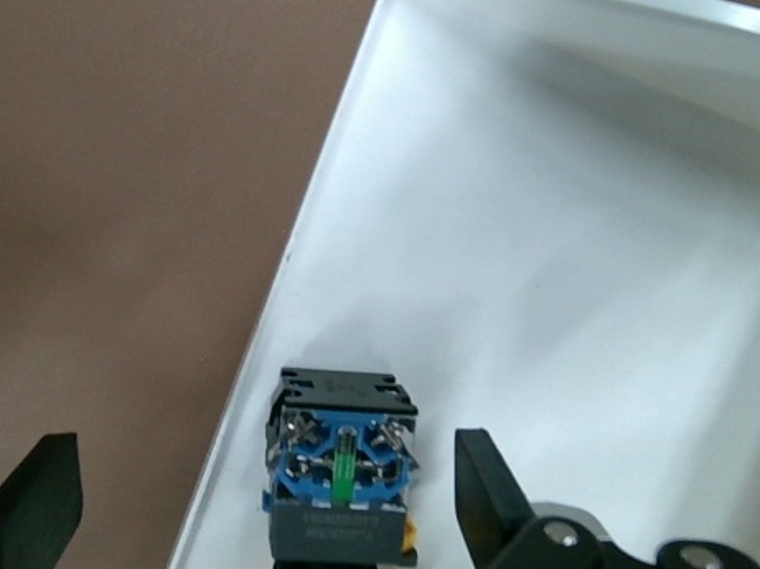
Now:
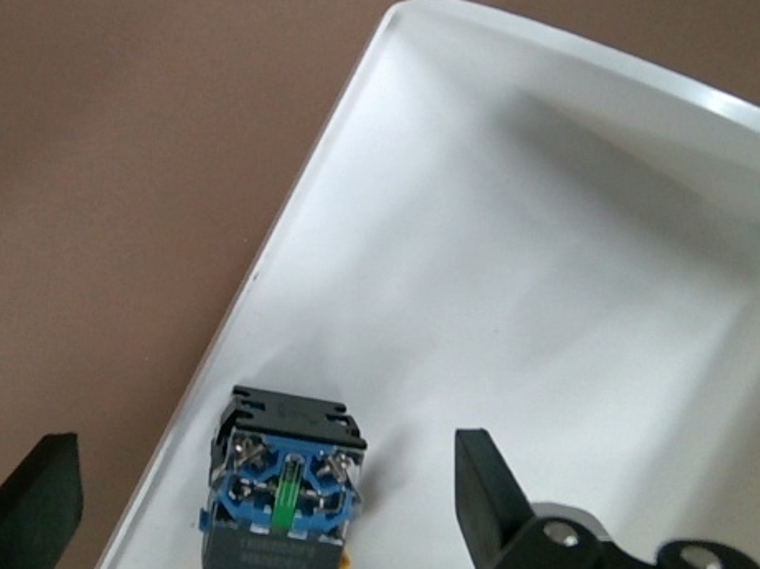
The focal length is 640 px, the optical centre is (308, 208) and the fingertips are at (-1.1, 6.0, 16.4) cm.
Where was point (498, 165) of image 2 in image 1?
[518, 116]
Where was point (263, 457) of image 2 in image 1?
[316, 432]
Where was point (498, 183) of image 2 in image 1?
[521, 135]
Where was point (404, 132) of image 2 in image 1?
[419, 95]
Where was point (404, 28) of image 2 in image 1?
out of view
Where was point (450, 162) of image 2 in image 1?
[469, 120]
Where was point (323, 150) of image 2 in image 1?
[340, 123]
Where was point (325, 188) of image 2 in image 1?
[347, 161]
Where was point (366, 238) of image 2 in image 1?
[394, 206]
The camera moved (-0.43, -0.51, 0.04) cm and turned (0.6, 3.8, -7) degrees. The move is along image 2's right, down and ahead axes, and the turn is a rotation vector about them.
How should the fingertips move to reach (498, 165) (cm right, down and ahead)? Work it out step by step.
Match in image 1: (518, 116)
Lens distortion: small, but the point shifts too little to triangulate reliably
Depth by eye ~ 18.6 cm
Right of the camera = (x - centre x) * depth / focal length = (498 - 308) * 18.6 / 640 = 5.5 cm
Down from the camera = (y - centre y) * depth / focal length = (165 - 208) * 18.6 / 640 = -1.2 cm
From the fingertips = (right, down, depth) - fingertips = (5.5, -1.2, 18.6) - (-1.1, 6.0, 16.4) = (6.6, -7.2, 2.2) cm
Would the fingertips close on that exact spot? no
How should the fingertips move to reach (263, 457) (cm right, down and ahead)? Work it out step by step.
Match in image 1: (316, 432)
Lens distortion: small
With the camera's turn undone = (316, 432) rotated by (-0.6, -3.8, 7) degrees = (246, 437)
Parallax in y = 437 - 457 = -20 px
Pixels from centre = 437 - 208 = 229 px
Depth = (focal length * move down - pixels from centre * move ahead) / parallax = (640 * (-0.51) - 229 * 0.04) / (-20) = (-326.4 - 9.16) / (-20) = -335.56 / (-20) = 16.8 cm
Right of the camera = (x - centre x) * depth / focal length = (263 - 308) * 16.8 / 640 = -1.2 cm
Down from the camera = (y - centre y) * depth / focal length = (457 - 208) * 16.8 / 640 = 6.5 cm
From the fingertips = (right, down, depth) - fingertips = (-1.2, 6.5, 16.8) - (-1.1, 6.0, 16.4) = (-0.1, 0.5, 0.4) cm
Would the fingertips close on that exact spot? yes
